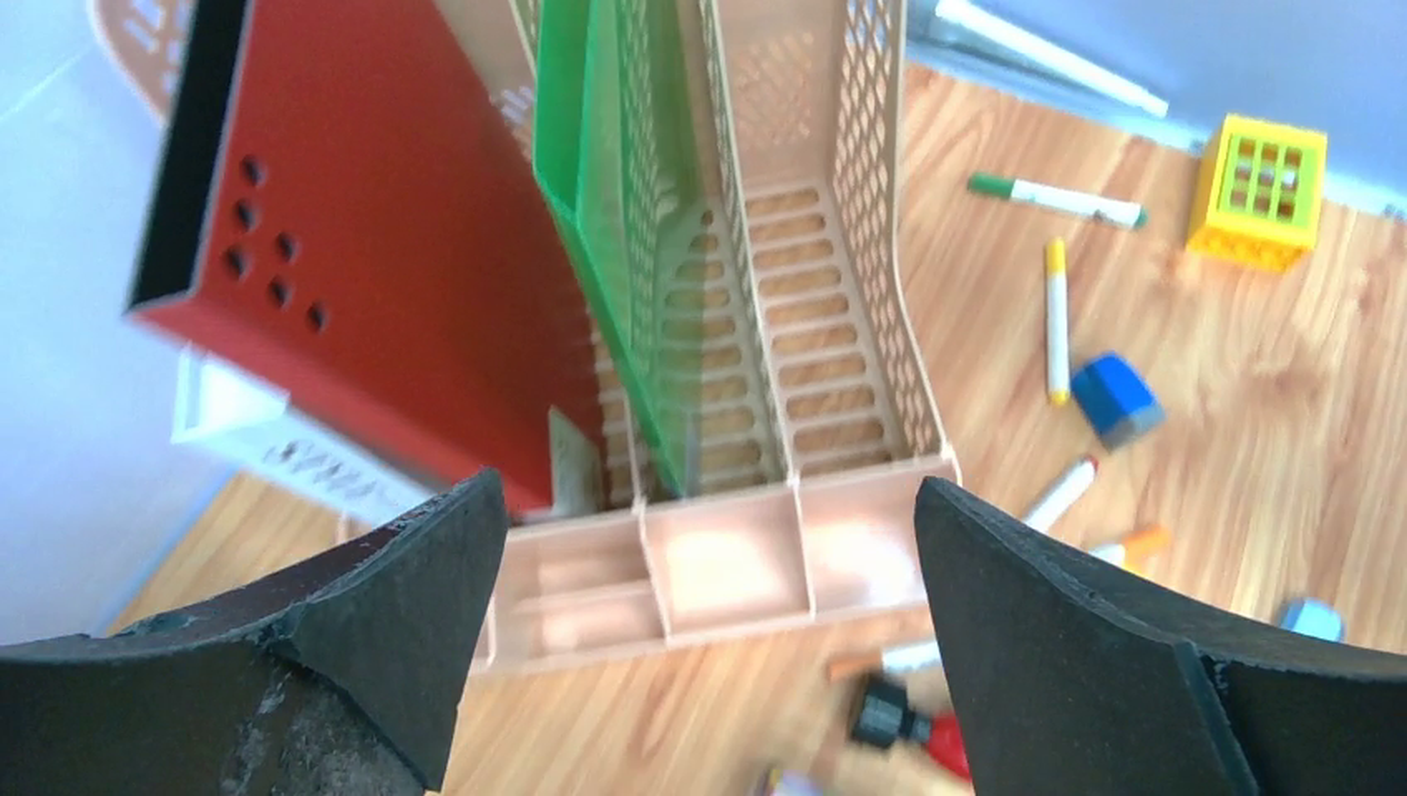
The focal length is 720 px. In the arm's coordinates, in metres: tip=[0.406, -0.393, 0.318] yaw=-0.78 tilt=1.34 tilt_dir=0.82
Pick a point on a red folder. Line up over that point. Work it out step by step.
Red folder: at (382, 249)
Spot straight below the gripper: (775, 655)
Gap right in the picture ≈ -0.122 m
Gap up in the picture ≈ 0.106 m
Picture right, in the arm's axes = (cos(yaw), sin(yaw)) = (cos(-0.78), sin(-0.78)) = (0.711, -0.703)
Picture up, in the arm's axes = (-sin(yaw), cos(yaw)) = (0.703, 0.711)
Move = gap right × picture right + gap up × picture up = -0.122 × (0.711, -0.703) + 0.106 × (0.703, 0.711) = (-0.012, 0.161) m
Goal = tip + move = (0.406, -0.393) + (-0.012, 0.161) = (0.394, -0.232) m
Distance to move = √((-0.012)² + 0.161²) = 0.161 m
Lined up before moving (within 0.02 m)? 0.161 ≥ 0.02, so no
